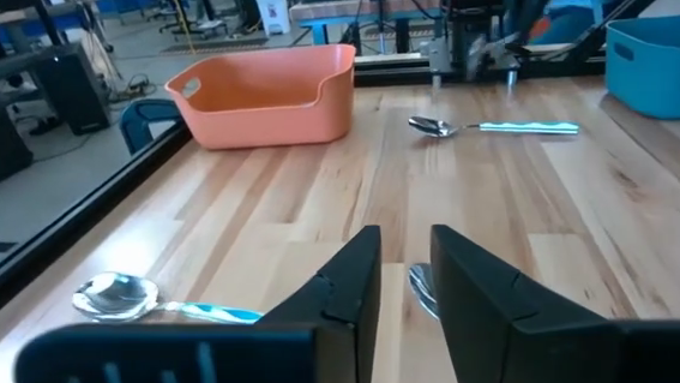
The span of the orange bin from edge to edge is 18.7 centimetres.
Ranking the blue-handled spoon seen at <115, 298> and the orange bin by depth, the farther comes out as the orange bin.
